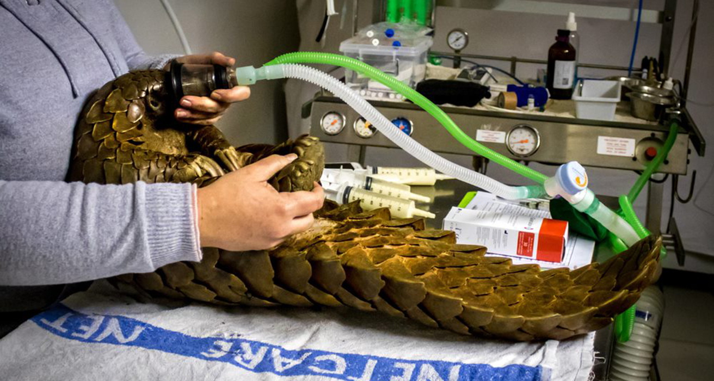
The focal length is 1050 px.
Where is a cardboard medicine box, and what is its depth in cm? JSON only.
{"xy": [509, 232], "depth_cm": 130.7}
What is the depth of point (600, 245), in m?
1.37
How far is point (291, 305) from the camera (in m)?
1.17
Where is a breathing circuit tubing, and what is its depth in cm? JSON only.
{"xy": [418, 149], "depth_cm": 133.3}
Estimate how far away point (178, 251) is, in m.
1.05
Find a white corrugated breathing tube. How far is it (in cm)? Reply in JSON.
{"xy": [402, 136], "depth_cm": 132.3}
